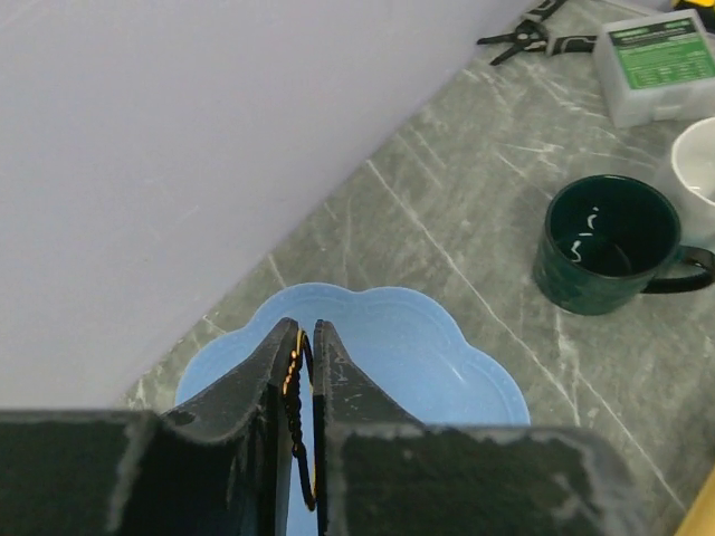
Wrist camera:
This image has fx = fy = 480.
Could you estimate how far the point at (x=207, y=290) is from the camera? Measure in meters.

0.469 m

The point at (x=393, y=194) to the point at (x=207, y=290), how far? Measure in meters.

0.214 m

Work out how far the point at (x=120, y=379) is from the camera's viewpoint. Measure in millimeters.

447 mm

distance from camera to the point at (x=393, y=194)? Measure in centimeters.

50.7 cm

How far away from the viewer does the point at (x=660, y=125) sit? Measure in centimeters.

49.0 cm

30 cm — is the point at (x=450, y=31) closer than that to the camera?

no

